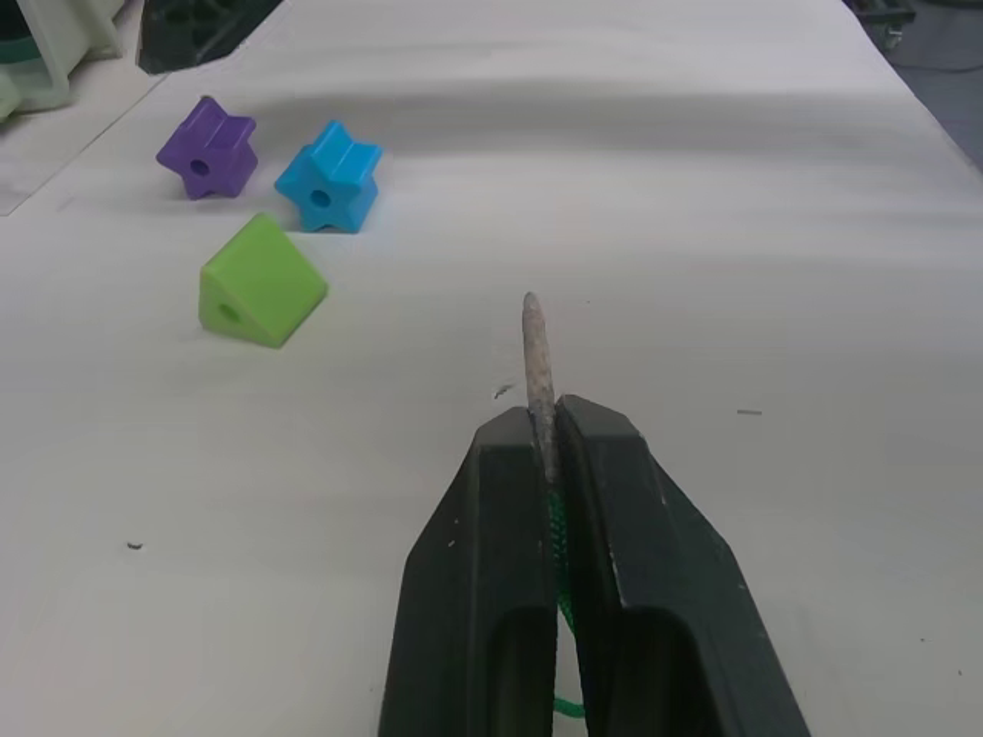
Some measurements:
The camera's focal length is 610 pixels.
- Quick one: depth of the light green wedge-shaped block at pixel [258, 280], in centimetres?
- around 18.5cm
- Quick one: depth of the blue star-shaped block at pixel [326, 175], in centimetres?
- around 21.2cm
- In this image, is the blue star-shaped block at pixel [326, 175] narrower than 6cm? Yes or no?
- yes
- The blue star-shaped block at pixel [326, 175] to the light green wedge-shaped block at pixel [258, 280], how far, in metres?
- around 0.051m
